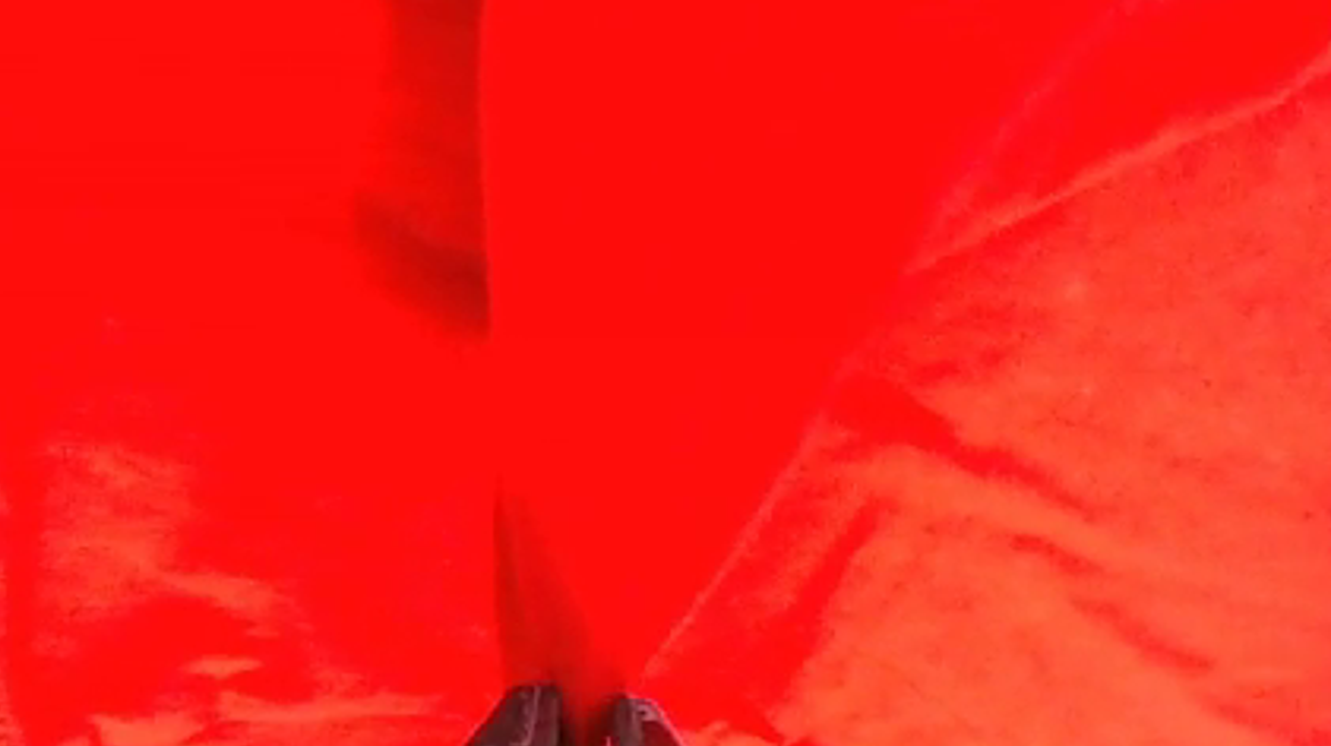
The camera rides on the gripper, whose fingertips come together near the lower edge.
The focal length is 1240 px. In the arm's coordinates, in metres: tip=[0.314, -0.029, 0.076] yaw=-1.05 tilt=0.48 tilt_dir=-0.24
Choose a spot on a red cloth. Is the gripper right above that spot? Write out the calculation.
Red cloth: at (943, 292)
Where the gripper would land: (454, 489)
Gap right in the image: about 0.087 m
Gap up in the image: about 0.026 m
Image right, in the arm's axes = (cos(yaw), sin(yaw)) = (cos(-1.05), sin(-1.05)) = (0.498, -0.867)
Image up, in the arm's axes = (-sin(yaw), cos(yaw)) = (0.867, 0.498)
Move = gap right * image right + gap up * image up = 0.087 * (0.498, -0.867) + 0.026 * (0.867, 0.498) = (0.066, -0.062) m
Goal = tip + move = (0.314, -0.029) + (0.066, -0.062) = (0.380, -0.091) m
Length of the move = sqrt(0.066^2 + (-0.062)^2) = 0.091 m
Lined up (within 0.02 m)? 0.091 >= 0.02, so no
